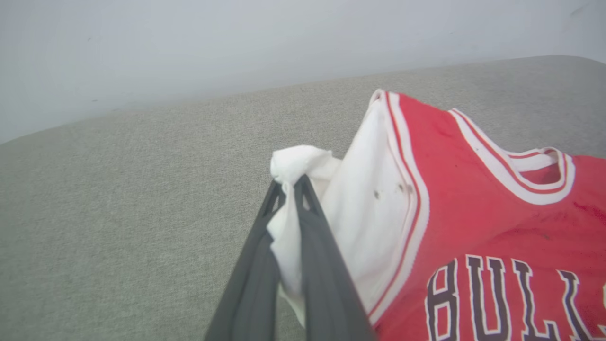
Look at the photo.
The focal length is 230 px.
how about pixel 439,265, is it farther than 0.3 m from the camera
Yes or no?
no

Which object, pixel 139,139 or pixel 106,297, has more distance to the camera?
pixel 139,139

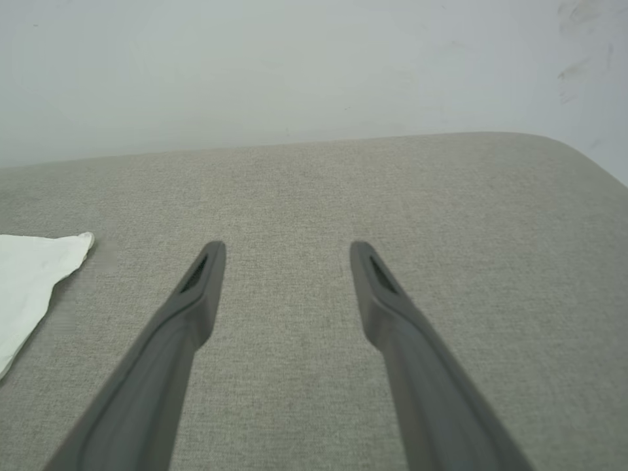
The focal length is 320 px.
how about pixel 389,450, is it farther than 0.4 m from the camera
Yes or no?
no

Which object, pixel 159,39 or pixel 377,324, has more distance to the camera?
pixel 159,39

